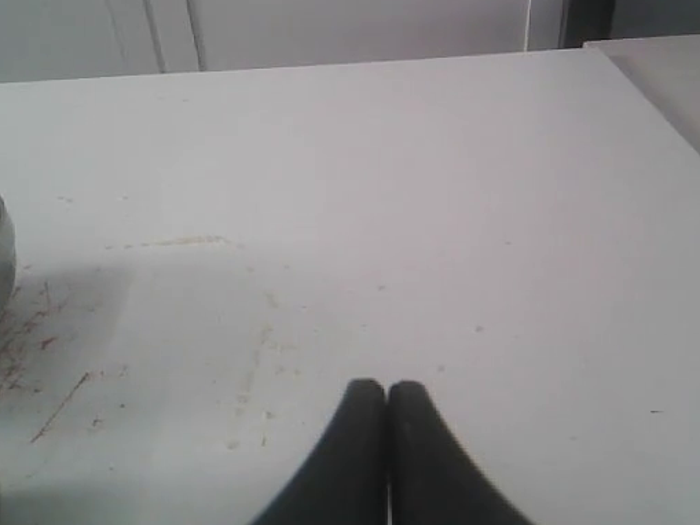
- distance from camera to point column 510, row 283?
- 0.394 metres
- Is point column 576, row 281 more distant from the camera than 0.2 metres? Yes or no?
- Yes
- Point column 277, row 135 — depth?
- 0.579 metres
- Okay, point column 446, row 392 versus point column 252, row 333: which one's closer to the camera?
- Point column 446, row 392
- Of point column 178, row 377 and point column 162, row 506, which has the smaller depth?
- Point column 162, row 506
